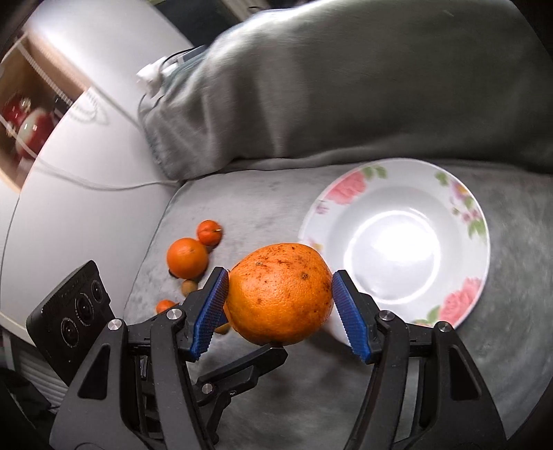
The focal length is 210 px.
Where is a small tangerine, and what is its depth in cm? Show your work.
Position in the image: (208, 233)
Endpoints: (199, 224), (220, 242)
Apparent size = √((220 - 199)² + (242 - 224)²) = 28 px
Physical size ≈ 4.4 cm
Distance = focal length × physical size / apparent size = 210 × 4.4 / 28 = 33.0 cm
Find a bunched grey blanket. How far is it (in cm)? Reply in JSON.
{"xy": [346, 87], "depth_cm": 17.2}
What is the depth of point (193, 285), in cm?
30.2
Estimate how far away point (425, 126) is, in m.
0.173
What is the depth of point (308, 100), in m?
0.203
